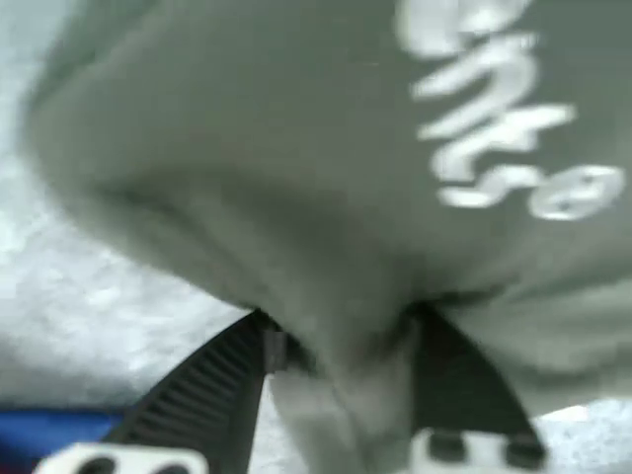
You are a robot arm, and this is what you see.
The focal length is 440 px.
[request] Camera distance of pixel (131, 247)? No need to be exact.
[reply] 0.09 m.
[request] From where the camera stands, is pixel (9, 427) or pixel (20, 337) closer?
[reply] Pixel (20, 337).
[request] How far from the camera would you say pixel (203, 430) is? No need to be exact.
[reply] 0.09 m.
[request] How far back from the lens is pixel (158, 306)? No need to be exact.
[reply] 0.11 m.
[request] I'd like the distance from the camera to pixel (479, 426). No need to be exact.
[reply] 0.08 m.
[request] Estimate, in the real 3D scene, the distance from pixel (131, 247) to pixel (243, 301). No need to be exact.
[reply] 0.03 m.
